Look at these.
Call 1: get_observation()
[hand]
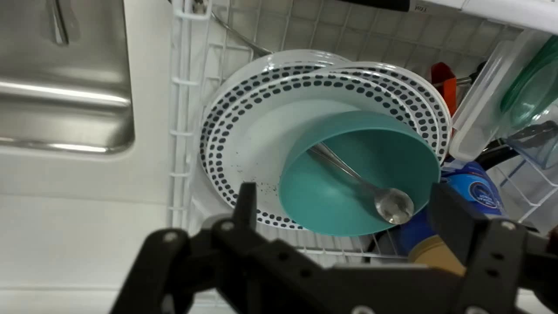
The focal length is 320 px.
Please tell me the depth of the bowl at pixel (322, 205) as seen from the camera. Around 41.6 cm
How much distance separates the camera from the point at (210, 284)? Around 11.6 cm
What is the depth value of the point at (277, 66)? Around 35.5 cm
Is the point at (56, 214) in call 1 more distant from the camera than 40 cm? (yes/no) Yes
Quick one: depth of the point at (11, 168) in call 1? Around 48.1 cm
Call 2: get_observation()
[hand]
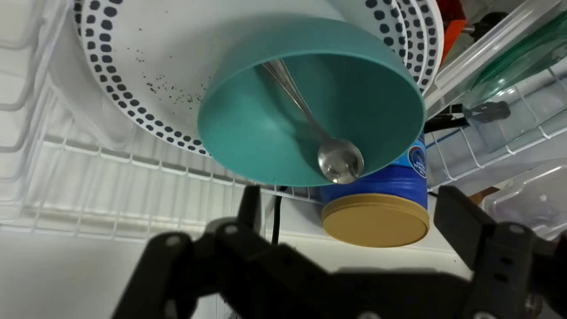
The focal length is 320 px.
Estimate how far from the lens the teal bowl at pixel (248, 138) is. Around 31.3 cm
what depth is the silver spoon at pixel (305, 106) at Around 28.2 cm
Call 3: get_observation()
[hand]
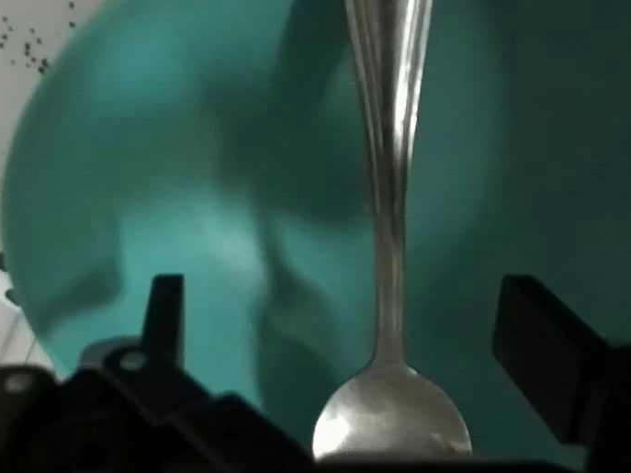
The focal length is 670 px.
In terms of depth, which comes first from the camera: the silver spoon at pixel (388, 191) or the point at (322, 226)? The silver spoon at pixel (388, 191)
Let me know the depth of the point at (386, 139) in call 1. Around 37.1 cm
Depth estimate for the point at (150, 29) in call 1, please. Around 36.3 cm
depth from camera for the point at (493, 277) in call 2 Around 8.4 cm
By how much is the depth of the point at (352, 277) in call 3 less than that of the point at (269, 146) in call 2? 11.9 cm
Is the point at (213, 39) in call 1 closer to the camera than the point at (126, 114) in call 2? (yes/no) No
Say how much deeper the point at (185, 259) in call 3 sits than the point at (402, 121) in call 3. Around 3.7 cm
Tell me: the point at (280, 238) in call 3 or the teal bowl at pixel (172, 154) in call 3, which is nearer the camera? The teal bowl at pixel (172, 154) in call 3
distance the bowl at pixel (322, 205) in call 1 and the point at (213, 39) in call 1 Around 24.4 cm
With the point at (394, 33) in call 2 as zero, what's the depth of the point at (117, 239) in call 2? Around 12.1 cm
